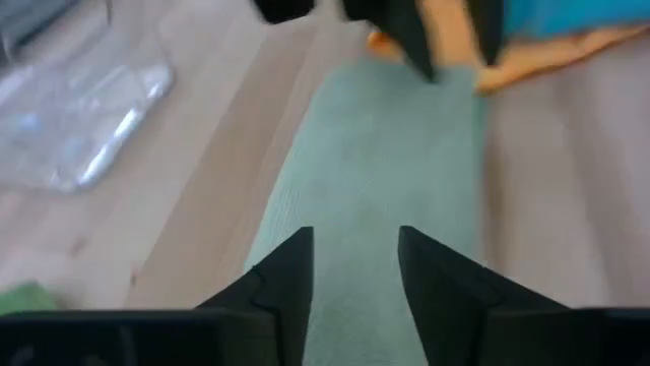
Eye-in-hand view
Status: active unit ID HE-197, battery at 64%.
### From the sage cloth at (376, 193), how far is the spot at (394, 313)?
roughly 68 mm

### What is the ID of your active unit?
The active unit ID is HE-197.

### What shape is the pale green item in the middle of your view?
It looks like a long, flat strip with roughly straight sides.

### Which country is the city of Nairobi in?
Nairobi is in Kenya.

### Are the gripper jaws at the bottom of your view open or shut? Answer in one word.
Open

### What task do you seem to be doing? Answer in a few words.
Handling cloths on a table

